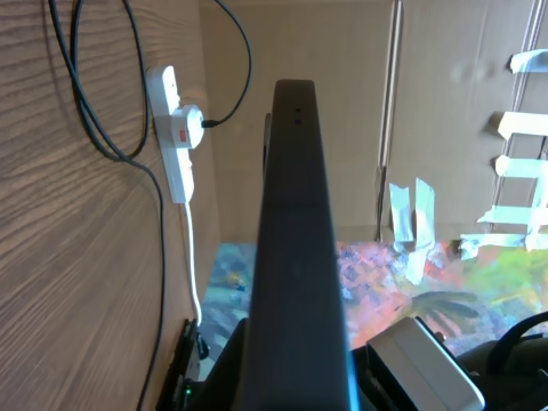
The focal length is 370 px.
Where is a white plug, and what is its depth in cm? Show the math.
Pixel: (178, 120)
Opposite edges: (159, 137), (201, 128)
Apparent size = √((201 - 159)² + (137 - 128)²) = 43 px
True size ≈ 6.0 cm
Distance from the camera = focal length · true size / apparent size = 370 · 6.0 / 43 = 51.6 cm
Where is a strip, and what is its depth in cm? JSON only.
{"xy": [538, 125], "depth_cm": 93.9}
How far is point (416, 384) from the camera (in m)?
0.147
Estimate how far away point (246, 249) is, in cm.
110.5
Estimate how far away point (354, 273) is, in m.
1.130
